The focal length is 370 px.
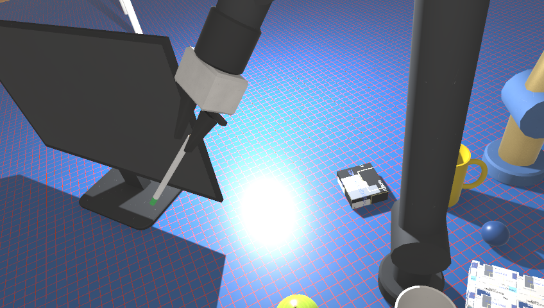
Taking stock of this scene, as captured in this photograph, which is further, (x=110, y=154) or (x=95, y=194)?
(x=95, y=194)

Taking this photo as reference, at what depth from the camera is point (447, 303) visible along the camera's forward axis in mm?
502

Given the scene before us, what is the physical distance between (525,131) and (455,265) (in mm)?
263

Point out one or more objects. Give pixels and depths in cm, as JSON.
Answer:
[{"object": "box", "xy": [362, 185], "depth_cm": 74.9}, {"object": "pen", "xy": [169, 173], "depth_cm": 52.6}, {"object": "ball", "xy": [494, 233], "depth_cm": 61.9}, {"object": "monitor", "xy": [107, 112], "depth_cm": 68.5}]

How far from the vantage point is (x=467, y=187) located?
0.710 m

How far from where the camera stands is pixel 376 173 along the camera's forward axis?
0.769 m

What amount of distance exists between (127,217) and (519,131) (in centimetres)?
78.8

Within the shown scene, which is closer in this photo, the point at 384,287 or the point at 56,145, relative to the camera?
the point at 384,287

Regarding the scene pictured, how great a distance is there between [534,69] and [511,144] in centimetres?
14.7

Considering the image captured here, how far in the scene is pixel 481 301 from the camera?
0.549 meters

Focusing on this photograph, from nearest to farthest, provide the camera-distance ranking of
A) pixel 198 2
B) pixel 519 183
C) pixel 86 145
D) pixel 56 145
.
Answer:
pixel 519 183 → pixel 86 145 → pixel 56 145 → pixel 198 2

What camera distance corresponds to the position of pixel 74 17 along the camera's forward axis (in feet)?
6.256

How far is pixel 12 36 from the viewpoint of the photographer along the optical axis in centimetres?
66.5

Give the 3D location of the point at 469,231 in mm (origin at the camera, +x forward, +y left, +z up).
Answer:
(670, -353, -140)

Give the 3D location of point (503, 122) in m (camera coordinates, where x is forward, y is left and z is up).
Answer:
(0.871, -0.540, 0.072)

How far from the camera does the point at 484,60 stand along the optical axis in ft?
3.537

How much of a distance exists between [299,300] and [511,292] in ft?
1.028

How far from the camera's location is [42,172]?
977 millimetres
